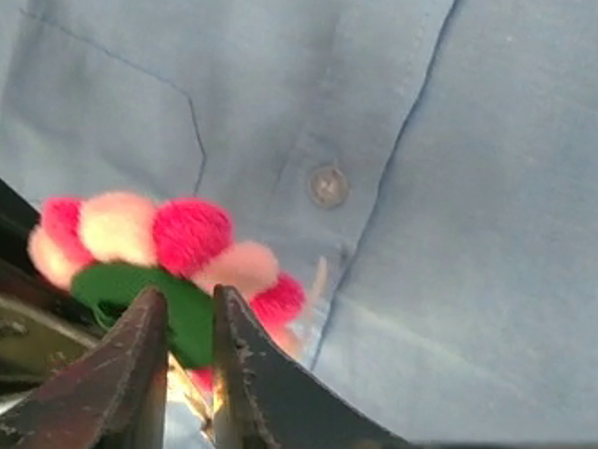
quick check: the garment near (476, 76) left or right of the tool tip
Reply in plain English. Right, judging by the image.
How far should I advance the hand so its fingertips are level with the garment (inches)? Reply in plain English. About 2.3 in, forward only.
